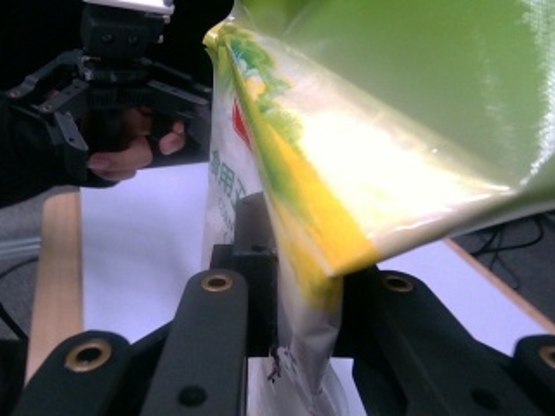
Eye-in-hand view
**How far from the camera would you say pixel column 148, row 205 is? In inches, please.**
Roughly 23 in.

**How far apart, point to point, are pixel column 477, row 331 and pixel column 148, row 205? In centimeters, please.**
I get 48 cm.

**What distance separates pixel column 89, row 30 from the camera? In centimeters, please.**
It's roughly 25 cm from the lens.

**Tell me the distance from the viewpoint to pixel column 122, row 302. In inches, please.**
17 in or so.

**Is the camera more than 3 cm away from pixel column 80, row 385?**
Yes

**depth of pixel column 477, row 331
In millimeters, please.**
It's about 448 mm away.

